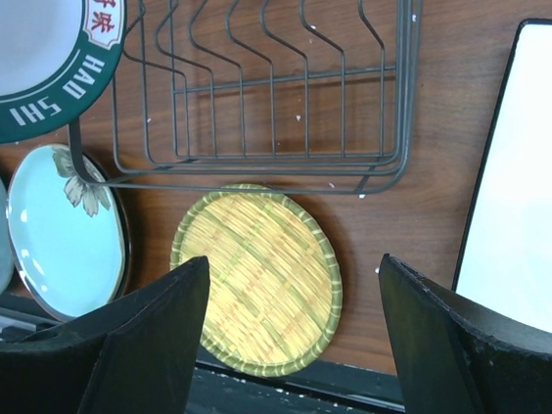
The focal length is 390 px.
Point 237,303 — depth?
1. 16.7 centimetres
2. 11.2 centimetres
3. 25.0 centimetres
4. 37.4 centimetres
4
Please compare point 488,295 and point 138,207 and say which is nearer to the camera.
1. point 138,207
2. point 488,295
2
Distance of point 250,169 relative to point 132,70?
1. 17.6 centimetres
2. 38.6 centimetres
3. 57.1 centimetres
4. 26.1 centimetres
1
From this vantage point, how far off is point 315,210?
1. 23.7 centimetres
2. 33.6 centimetres
3. 16.8 centimetres
4. 11.9 centimetres
2
How far does the camera sit from point 405,142?
1. 58.3 centimetres
2. 29.4 centimetres
3. 14.8 centimetres
2
